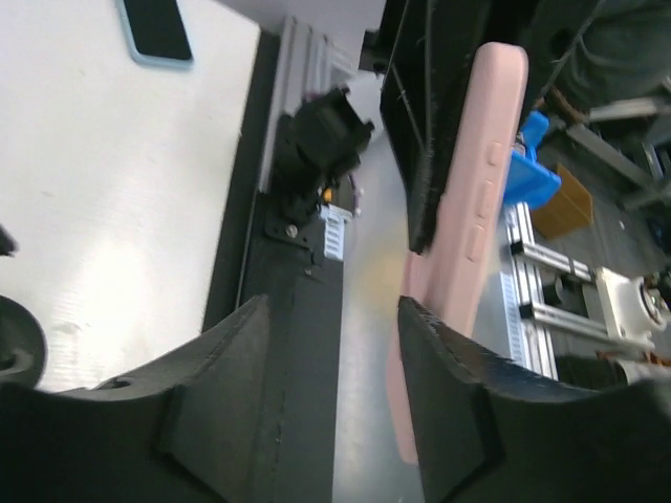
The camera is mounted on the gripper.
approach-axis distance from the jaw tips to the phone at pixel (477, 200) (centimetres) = 1.7
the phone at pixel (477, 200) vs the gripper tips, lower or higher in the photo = higher
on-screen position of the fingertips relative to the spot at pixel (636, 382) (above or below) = above
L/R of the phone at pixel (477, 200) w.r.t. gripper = right
